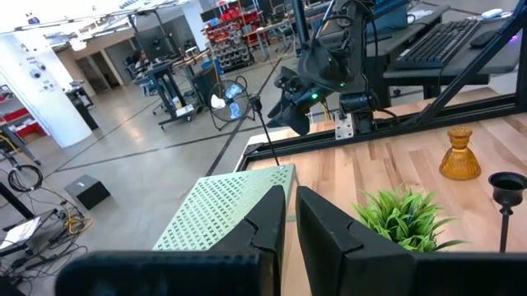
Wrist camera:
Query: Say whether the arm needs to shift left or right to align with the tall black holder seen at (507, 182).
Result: It's right for the tall black holder seen at (507, 182).
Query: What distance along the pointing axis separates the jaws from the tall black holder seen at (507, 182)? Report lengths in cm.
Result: That'd be 15.9 cm.
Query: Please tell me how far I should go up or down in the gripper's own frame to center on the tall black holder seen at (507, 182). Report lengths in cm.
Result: The TCP, moving up or down in the gripper frame to center on the tall black holder seen at (507, 182), needs to go 7.3 cm down.
